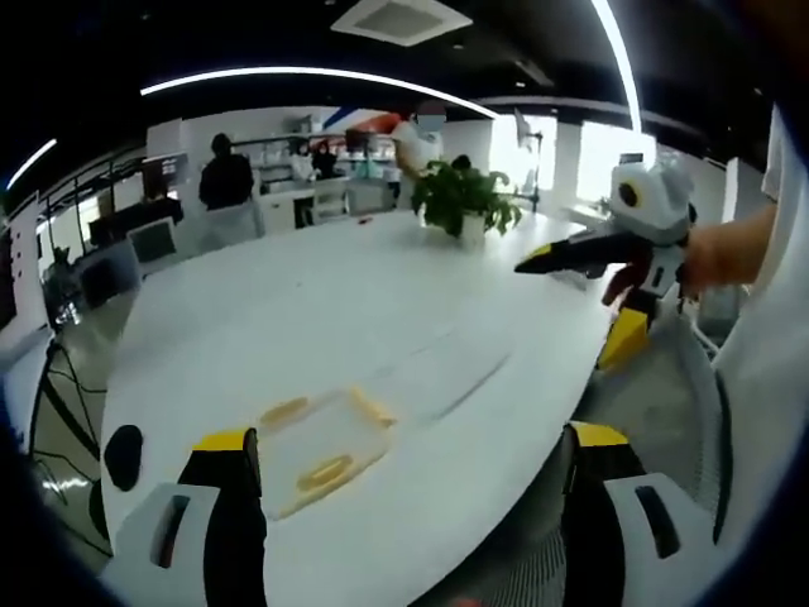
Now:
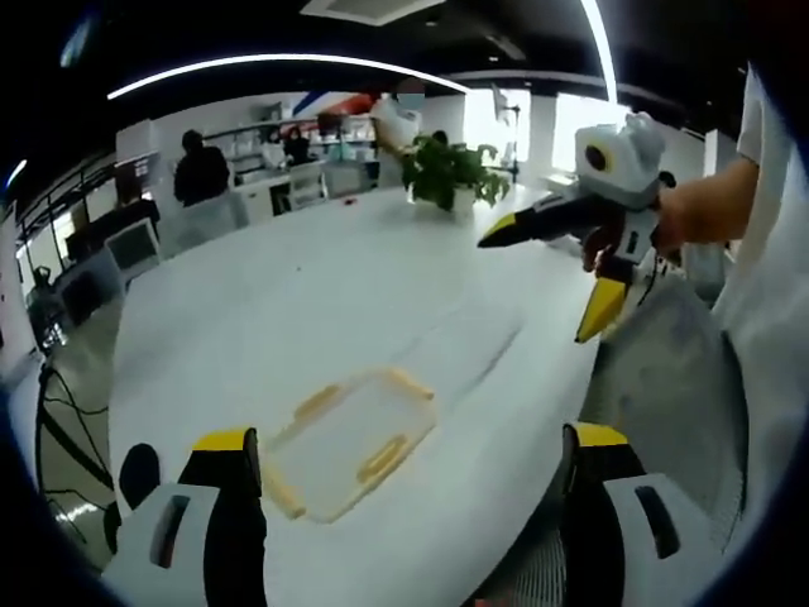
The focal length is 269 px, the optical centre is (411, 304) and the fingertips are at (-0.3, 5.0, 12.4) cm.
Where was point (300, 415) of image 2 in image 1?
[266, 421]
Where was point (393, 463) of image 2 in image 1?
[340, 479]
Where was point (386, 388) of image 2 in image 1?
[348, 410]
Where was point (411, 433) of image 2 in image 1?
[360, 455]
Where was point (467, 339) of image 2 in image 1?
[446, 368]
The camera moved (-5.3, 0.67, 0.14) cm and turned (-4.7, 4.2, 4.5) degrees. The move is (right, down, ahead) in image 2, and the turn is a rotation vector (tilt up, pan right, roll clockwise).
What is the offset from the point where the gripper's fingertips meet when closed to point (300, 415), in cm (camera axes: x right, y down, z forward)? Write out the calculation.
Match in image 1: (266, 421)
Lens distortion: too large to triangulate
Estimated depth ≈ 24.6 cm
Right of the camera ≈ -11.6 cm
Down from the camera ≈ 11.5 cm
From the fingertips = (right, down, depth) - fingertips = (-11.6, 11.5, 24.6) - (-0.3, 5.0, 12.4) = (-11.3, 6.5, 12.2) cm
Between the fingers? no
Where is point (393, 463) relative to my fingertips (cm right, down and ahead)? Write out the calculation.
Match in image 1: (340, 479)
Lens distortion: too large to triangulate
Estimated depth ≈ 21.5 cm
Right of the camera ≈ -1.6 cm
Down from the camera ≈ 14.5 cm
From the fingertips = (right, down, depth) - fingertips = (-1.6, 14.5, 21.5) - (-0.3, 5.0, 12.4) = (-1.3, 9.5, 9.1) cm
Between the fingers? no
